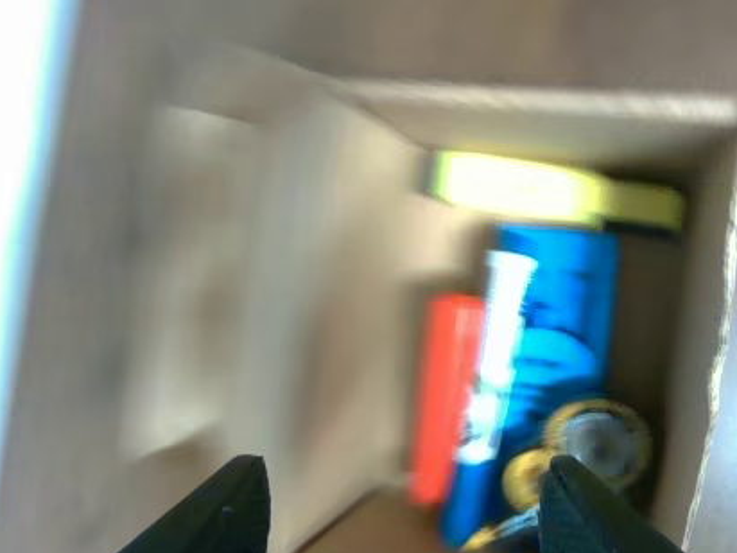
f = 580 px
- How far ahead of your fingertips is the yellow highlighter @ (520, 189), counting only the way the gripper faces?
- 20.0 cm.
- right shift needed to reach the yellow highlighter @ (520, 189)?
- Yep.
